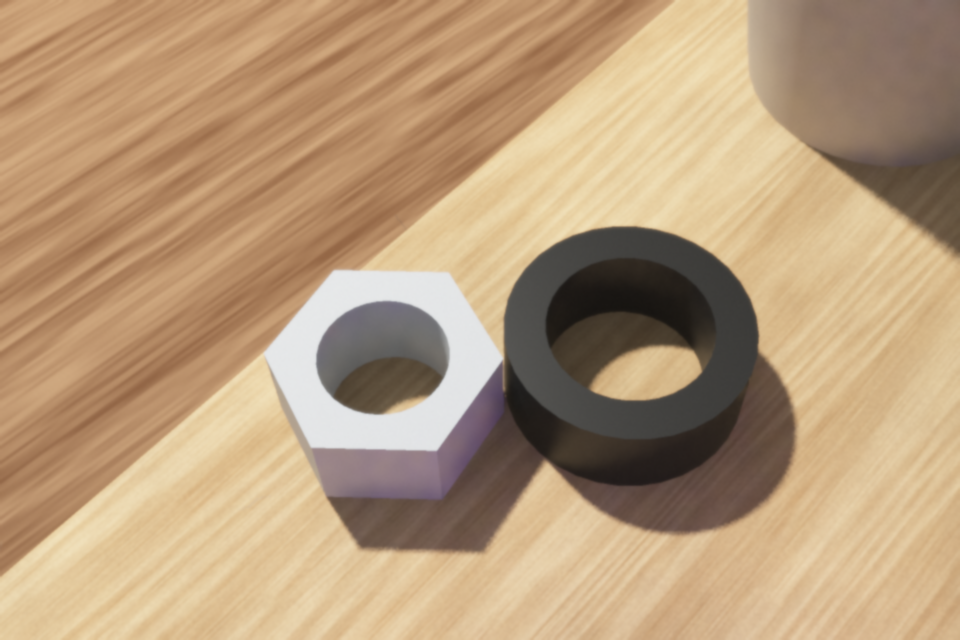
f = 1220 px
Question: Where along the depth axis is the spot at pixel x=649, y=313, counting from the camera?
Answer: 25.2 cm

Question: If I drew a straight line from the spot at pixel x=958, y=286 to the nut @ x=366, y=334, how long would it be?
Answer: 12.4 cm

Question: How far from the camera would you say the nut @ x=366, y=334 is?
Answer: 24.1 cm

